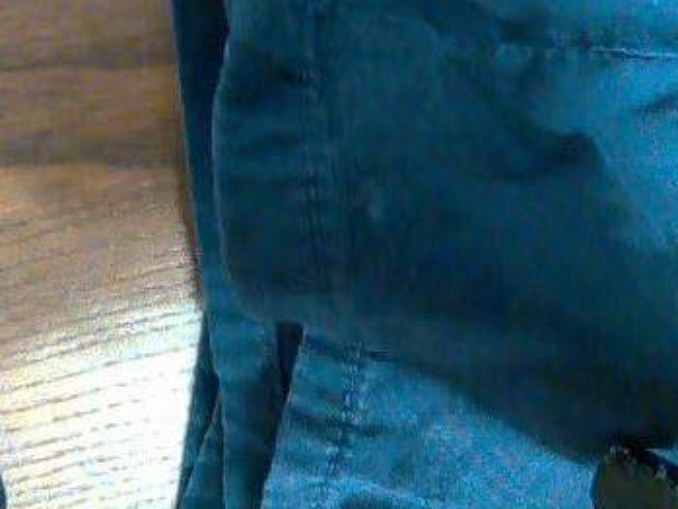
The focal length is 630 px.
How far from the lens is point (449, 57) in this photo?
11.9 cm

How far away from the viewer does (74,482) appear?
134 millimetres

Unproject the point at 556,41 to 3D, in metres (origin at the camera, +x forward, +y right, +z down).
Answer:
(0.121, 0.041, -0.040)

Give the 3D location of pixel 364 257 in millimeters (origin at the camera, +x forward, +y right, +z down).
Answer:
(114, 4, 1)

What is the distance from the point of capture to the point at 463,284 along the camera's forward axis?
11.4 centimetres

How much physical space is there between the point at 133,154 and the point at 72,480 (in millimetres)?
73

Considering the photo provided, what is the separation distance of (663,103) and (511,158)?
33 mm

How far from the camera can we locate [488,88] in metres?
0.121

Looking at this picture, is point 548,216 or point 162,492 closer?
point 548,216

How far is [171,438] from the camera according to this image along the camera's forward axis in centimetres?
13.6

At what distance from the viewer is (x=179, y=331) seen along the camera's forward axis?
0.429 ft

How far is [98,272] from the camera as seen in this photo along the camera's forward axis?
125 millimetres

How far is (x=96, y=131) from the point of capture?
0.388 feet

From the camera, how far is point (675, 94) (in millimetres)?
126

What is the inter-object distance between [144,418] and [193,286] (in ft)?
0.103

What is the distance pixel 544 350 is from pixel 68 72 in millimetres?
101

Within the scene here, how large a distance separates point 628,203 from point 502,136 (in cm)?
2.9

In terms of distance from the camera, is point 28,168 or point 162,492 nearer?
point 28,168

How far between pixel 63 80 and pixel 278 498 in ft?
0.298

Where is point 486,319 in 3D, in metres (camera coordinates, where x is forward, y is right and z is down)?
(0.115, 0.026, 0.012)
